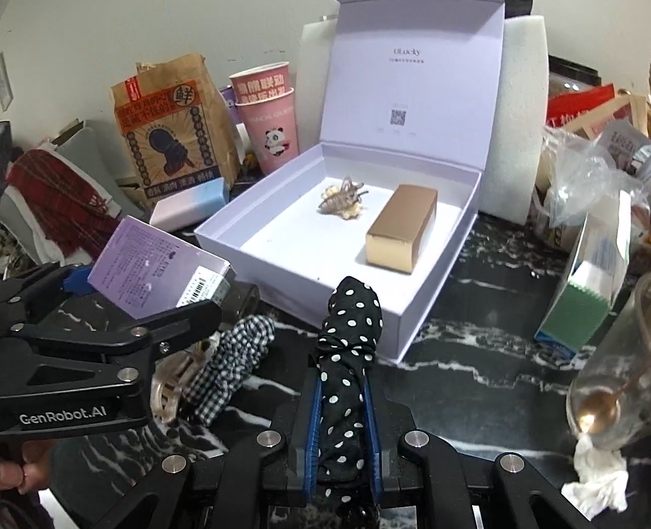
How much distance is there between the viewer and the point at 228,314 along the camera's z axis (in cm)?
24.2

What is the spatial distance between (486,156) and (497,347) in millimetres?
206

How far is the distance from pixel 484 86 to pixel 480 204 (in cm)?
14.1

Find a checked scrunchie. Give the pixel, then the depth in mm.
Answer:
[232,365], 223 mm

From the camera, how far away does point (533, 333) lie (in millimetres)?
217

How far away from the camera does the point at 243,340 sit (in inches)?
9.01

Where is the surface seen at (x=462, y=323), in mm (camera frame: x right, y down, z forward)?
(113, 48, 238)

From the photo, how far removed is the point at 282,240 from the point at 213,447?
22.9 centimetres

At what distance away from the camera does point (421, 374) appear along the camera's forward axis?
21.2cm

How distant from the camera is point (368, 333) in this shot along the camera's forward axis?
11.8 cm

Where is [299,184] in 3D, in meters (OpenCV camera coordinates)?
(-0.035, -0.105, 0.403)

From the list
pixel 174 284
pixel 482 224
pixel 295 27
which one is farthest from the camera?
pixel 295 27

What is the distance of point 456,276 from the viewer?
0.277 m

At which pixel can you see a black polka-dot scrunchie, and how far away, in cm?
(349,335), 11.5 cm

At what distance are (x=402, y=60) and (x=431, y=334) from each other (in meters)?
0.316

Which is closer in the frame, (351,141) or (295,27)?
(351,141)

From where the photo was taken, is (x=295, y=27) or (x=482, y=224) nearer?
(x=482, y=224)

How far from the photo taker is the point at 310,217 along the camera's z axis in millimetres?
375

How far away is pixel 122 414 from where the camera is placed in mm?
78
